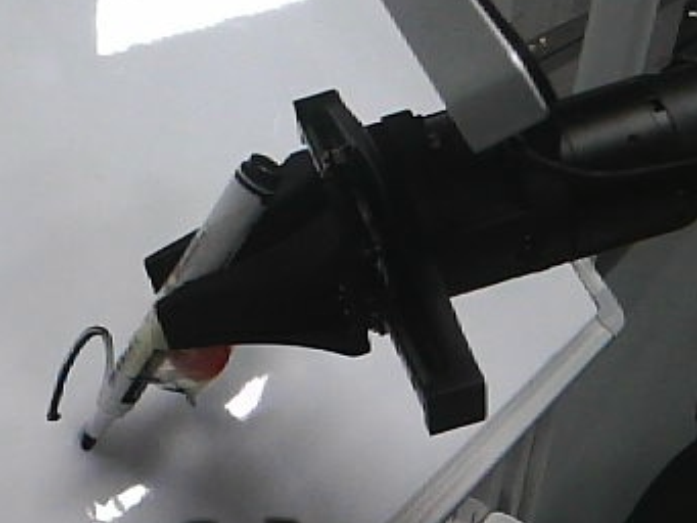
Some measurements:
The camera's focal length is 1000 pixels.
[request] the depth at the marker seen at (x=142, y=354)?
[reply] 35.2 centimeters
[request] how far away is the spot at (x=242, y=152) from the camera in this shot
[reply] 48.3 centimeters
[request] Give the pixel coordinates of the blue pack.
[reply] can't see any blue pack
